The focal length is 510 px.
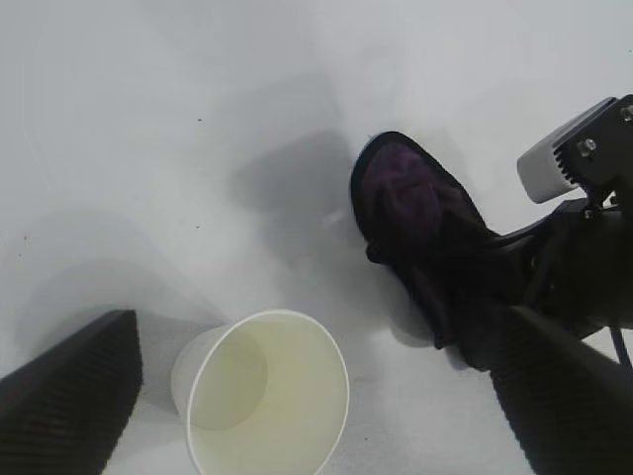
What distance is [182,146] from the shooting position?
283mm

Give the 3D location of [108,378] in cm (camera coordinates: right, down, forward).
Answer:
(-4.4, 3.2, 10.6)

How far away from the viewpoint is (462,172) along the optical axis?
37.6 centimetres

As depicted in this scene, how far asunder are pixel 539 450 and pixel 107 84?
0.257 metres

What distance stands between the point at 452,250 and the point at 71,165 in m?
0.216

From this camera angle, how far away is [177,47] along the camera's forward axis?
0.951ft

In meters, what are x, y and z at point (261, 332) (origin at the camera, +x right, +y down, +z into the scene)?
(-0.032, 0.057, 0.270)

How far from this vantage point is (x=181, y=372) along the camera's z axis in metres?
0.243

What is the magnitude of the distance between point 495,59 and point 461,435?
283 millimetres

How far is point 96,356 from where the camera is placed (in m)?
0.101

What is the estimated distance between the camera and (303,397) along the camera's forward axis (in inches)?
9.89

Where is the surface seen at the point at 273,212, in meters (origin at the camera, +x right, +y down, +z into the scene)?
(-0.029, -0.007, 0.303)

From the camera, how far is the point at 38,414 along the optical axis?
0.269 feet

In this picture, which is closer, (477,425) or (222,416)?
(222,416)

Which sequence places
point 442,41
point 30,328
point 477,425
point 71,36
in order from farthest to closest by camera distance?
point 442,41 → point 477,425 → point 71,36 → point 30,328

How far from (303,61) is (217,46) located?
5.6 centimetres

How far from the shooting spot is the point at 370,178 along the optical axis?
0.329 m

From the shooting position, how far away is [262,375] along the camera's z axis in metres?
0.284

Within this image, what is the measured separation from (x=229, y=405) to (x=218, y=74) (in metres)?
0.186

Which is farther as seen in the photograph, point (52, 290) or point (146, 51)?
point (146, 51)

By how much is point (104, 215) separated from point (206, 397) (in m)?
0.108

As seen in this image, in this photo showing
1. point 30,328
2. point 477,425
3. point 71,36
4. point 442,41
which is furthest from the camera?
point 442,41

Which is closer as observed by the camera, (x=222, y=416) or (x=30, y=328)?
(x=30, y=328)
